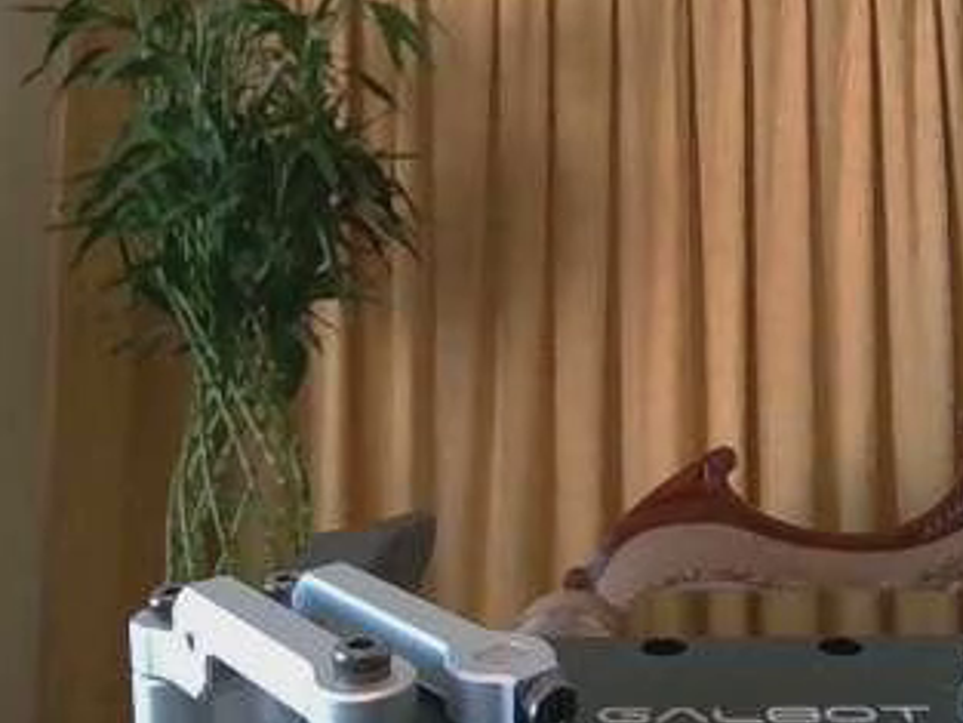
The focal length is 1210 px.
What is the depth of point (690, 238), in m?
3.262
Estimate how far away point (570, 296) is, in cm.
325.4
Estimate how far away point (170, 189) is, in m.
2.492
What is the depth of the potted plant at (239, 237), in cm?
269.0
